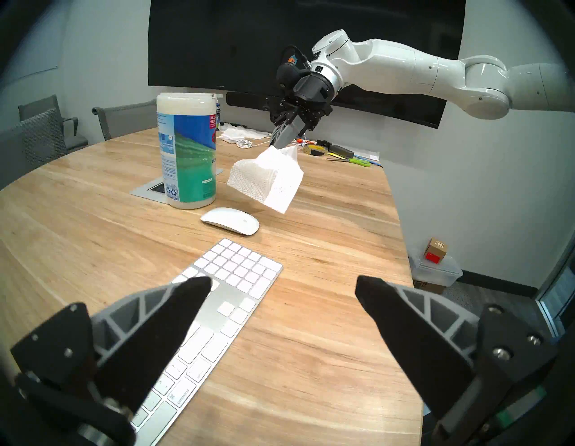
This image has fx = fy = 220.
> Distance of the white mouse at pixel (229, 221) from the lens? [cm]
Approx. 39.9 cm.
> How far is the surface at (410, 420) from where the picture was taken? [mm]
Approx. 171 mm.
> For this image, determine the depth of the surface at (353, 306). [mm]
Approx. 291 mm.
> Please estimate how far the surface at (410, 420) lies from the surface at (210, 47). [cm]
Approx. 149.2 cm.
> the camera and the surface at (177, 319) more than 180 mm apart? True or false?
False.
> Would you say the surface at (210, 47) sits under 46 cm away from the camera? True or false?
False.
